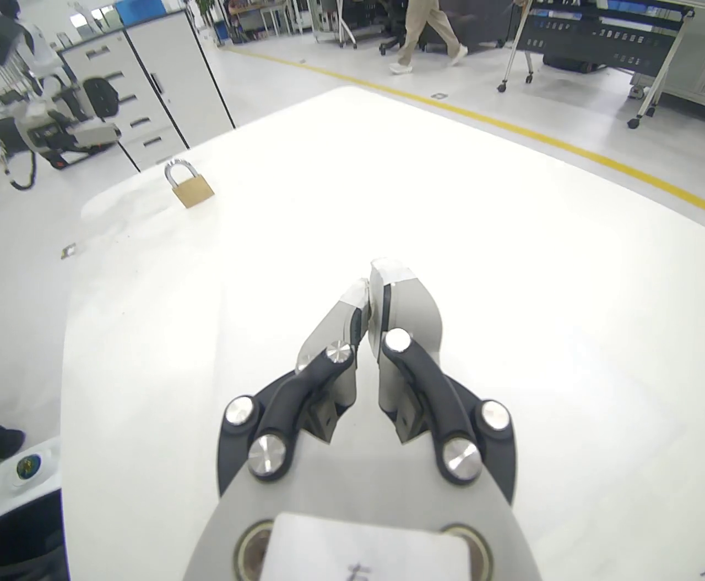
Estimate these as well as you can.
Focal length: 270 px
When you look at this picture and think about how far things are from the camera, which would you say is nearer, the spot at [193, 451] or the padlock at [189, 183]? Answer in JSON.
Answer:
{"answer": "spot at [193, 451]"}
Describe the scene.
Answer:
A two-fingered gripper reaches over a mostly bare white table with a brass-coloured padlock near its far left edge. Behind it is a bright indoor workspace with a pale floor, a yellow line, white cabinets and wheeled tables. A person in tan trousers is walking in the background, and part of another robot arm shows at the left.
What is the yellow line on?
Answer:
The pale floor
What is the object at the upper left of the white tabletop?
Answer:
Padlock
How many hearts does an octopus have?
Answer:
An octopus has three hearts.
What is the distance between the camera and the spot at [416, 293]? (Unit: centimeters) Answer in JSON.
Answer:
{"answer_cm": 10.1}
